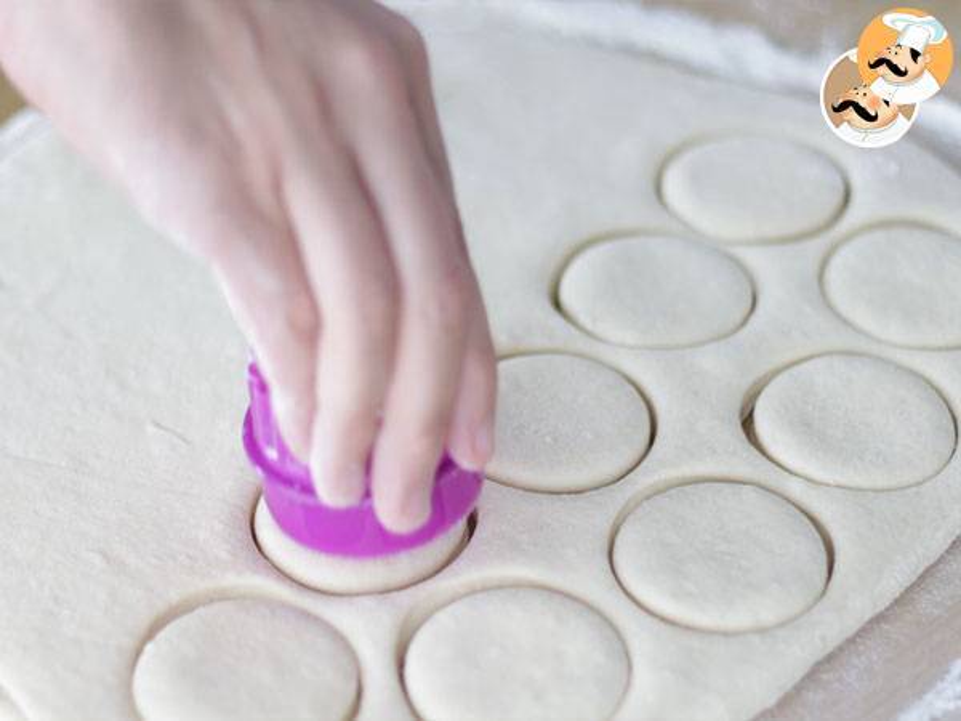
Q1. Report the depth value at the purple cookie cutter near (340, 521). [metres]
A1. About 0.758 metres from the camera.

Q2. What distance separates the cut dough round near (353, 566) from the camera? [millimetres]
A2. It's roughly 777 millimetres from the lens.

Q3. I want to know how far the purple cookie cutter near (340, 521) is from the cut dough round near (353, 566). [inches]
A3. It comes to 1.0 inches.

